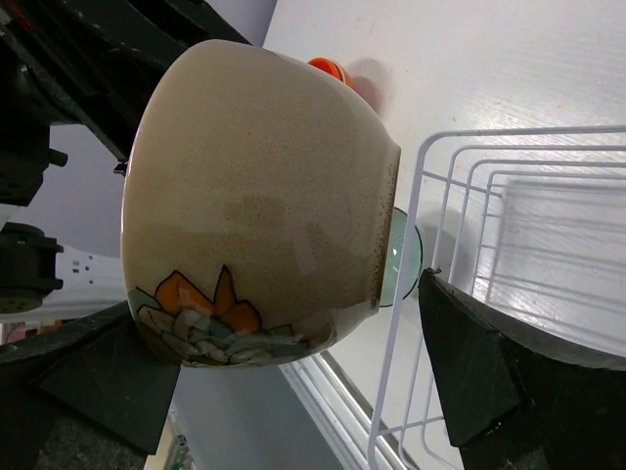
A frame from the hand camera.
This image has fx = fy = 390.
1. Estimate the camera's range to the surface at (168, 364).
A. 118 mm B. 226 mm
A. 118 mm
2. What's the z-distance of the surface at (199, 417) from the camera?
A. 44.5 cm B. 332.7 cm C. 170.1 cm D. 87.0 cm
D. 87.0 cm
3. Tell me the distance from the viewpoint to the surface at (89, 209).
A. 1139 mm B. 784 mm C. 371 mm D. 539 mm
B. 784 mm
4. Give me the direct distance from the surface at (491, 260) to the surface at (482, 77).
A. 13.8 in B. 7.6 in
B. 7.6 in
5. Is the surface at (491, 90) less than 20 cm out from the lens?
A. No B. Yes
A. No
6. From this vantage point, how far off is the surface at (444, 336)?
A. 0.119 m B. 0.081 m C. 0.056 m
A. 0.119 m
